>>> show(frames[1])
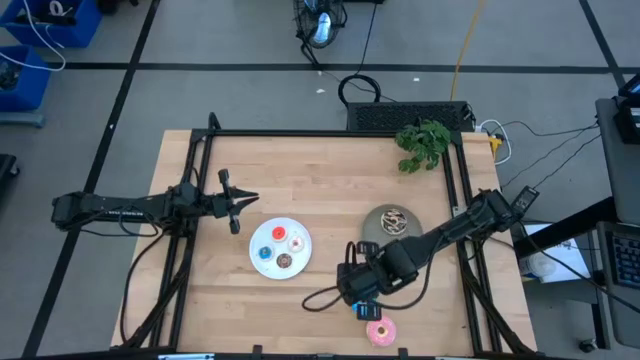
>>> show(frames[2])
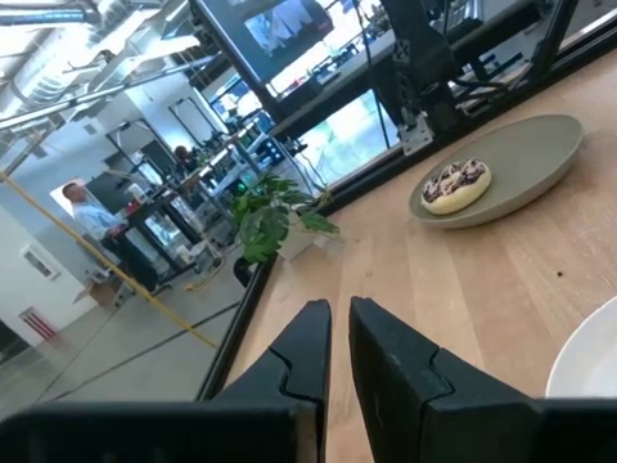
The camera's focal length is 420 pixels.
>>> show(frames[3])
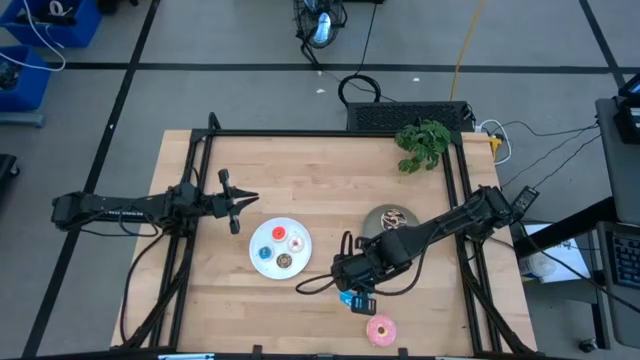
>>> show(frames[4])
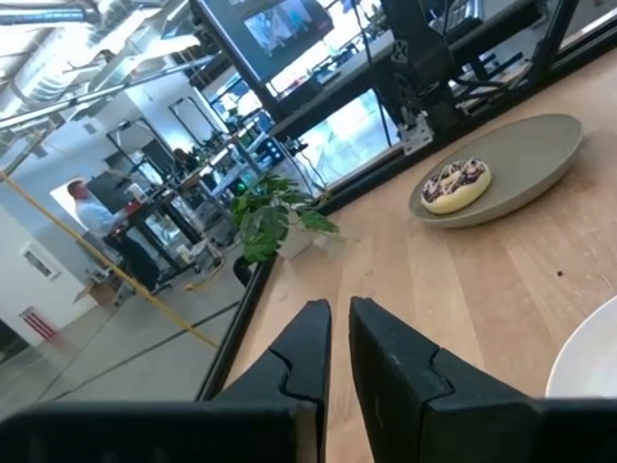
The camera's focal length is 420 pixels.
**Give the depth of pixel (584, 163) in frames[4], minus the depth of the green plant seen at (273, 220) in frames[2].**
-228 mm

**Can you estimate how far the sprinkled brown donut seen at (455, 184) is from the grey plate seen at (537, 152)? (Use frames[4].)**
91 mm

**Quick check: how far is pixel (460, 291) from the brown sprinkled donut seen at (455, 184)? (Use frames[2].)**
152 mm

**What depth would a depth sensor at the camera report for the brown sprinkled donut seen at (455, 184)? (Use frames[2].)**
466 mm

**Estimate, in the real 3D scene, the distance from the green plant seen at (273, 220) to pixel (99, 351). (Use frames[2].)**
3636 mm

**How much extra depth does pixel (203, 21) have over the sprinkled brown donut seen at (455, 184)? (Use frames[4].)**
575 mm

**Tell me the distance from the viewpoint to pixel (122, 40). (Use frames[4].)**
3955 mm

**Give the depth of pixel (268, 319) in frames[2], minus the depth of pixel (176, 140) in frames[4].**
-3730 mm

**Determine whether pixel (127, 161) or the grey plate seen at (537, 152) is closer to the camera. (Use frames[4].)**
the grey plate seen at (537, 152)

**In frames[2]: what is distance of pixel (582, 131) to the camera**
404 mm

